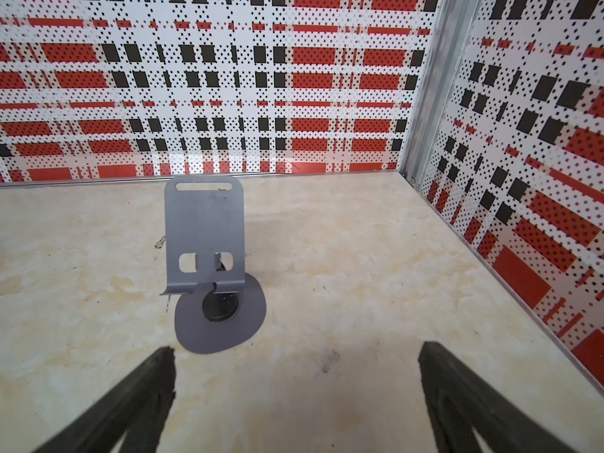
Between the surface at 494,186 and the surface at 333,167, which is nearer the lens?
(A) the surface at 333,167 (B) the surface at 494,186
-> (B) the surface at 494,186
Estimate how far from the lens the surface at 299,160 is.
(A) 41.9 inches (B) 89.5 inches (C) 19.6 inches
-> (C) 19.6 inches
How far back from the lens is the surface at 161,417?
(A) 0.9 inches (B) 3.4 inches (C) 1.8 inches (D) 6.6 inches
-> (B) 3.4 inches
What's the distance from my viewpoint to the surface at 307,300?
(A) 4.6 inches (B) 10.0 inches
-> (B) 10.0 inches
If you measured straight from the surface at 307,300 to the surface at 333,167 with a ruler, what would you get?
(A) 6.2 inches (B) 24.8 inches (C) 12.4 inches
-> (C) 12.4 inches
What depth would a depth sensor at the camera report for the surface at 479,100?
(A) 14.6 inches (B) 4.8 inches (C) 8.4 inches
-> (A) 14.6 inches
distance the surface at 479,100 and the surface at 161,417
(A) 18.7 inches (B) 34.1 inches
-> (A) 18.7 inches
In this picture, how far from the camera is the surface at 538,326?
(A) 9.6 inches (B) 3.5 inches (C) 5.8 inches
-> (A) 9.6 inches
